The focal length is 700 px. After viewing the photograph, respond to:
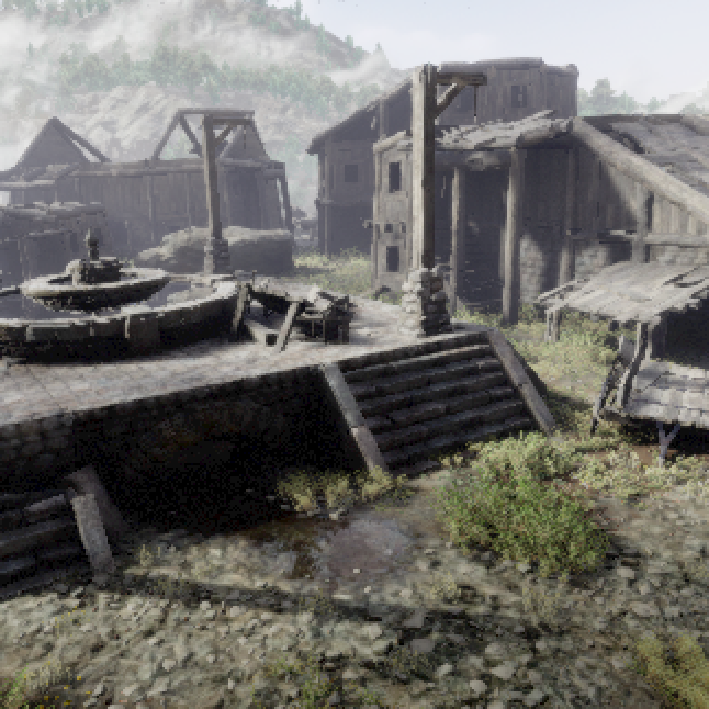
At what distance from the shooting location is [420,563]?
8623 mm

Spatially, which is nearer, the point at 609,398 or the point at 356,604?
the point at 356,604

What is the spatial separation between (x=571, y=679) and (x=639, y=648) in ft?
2.36

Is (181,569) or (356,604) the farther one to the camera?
(181,569)

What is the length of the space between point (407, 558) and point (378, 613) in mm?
1193

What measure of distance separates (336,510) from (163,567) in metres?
2.62

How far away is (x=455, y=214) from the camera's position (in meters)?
22.2

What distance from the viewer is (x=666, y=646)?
6889 millimetres

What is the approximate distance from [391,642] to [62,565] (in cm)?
426

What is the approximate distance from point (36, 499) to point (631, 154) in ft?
56.9

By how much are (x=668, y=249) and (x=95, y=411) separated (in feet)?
51.0

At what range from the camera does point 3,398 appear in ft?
34.0

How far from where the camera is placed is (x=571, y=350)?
1738cm

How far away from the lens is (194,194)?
4032 cm

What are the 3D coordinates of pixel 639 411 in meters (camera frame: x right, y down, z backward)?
(4.69, 0.97, -12.09)

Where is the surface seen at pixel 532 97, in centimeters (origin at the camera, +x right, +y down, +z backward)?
(770, -1129, -3220)

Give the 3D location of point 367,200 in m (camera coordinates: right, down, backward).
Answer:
(0.55, -8.01, -37.31)

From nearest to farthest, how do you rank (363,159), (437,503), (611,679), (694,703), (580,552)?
(694,703)
(611,679)
(580,552)
(437,503)
(363,159)

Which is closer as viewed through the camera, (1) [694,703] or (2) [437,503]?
(1) [694,703]

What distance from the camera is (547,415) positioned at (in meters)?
12.9

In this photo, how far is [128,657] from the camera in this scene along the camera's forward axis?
6887 millimetres

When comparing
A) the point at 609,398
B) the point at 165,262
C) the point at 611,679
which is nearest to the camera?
the point at 611,679

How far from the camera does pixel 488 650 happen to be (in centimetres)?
703
